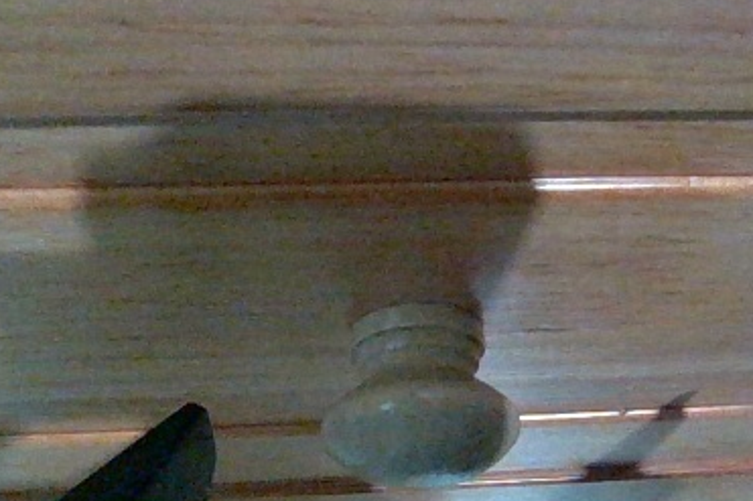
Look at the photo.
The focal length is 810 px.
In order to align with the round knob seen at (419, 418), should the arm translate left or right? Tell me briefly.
Left, that's it.
